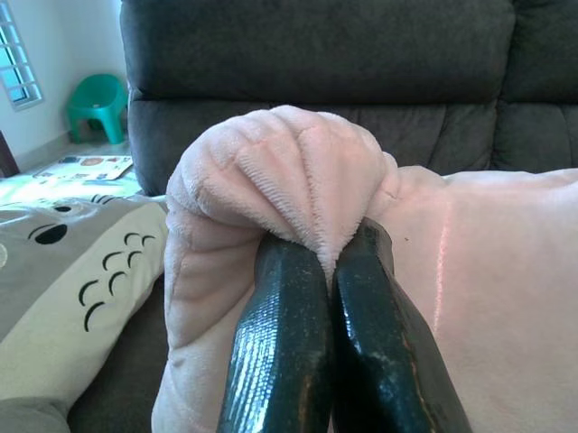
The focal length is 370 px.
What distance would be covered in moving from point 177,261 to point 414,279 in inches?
2.79

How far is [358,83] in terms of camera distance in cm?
62.2

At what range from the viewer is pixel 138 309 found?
1.458ft

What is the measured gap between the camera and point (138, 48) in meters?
0.629

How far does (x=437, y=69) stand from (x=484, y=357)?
616mm

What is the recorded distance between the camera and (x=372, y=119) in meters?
0.650

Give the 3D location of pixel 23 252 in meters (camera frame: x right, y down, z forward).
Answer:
(-0.275, 0.041, 0.368)

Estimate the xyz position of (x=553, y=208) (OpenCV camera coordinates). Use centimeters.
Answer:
(8.6, -0.1, 11.9)

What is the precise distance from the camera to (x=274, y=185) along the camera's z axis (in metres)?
0.080

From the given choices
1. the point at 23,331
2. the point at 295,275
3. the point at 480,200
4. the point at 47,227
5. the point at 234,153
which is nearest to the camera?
the point at 295,275

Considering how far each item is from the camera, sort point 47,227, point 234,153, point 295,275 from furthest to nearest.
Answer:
1. point 47,227
2. point 234,153
3. point 295,275

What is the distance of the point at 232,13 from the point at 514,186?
578 millimetres

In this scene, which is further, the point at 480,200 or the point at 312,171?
the point at 480,200

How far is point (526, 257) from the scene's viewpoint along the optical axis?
0.109m

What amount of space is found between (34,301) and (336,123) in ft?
1.179

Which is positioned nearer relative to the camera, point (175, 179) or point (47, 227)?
point (175, 179)

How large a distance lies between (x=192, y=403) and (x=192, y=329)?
0.022 m

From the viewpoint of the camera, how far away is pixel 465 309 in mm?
103

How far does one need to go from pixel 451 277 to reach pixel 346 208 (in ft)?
0.157

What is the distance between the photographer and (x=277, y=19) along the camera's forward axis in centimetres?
58.5

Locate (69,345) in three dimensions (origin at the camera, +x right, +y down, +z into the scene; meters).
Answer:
(-0.201, 0.120, 0.326)

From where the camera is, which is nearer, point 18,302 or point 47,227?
point 18,302

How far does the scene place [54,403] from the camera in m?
0.294
